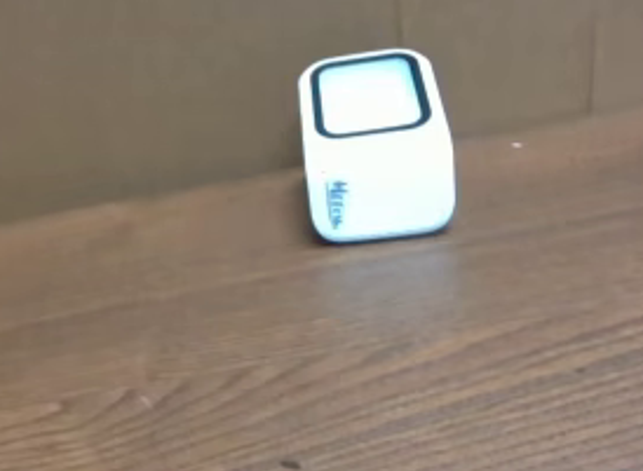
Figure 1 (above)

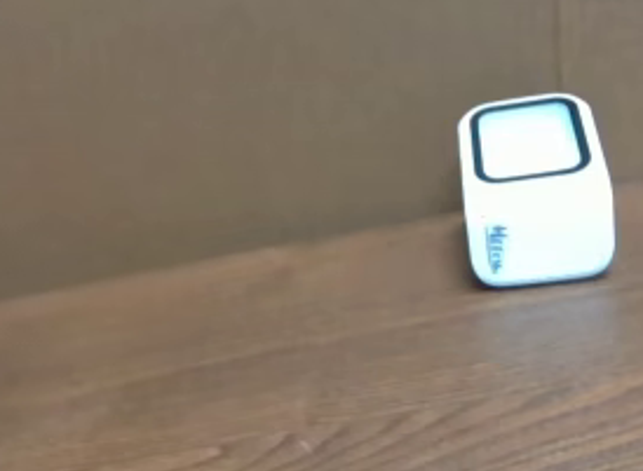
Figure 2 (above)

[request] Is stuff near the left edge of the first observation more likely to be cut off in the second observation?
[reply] No
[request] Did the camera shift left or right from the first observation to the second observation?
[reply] Left
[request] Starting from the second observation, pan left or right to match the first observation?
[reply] Right
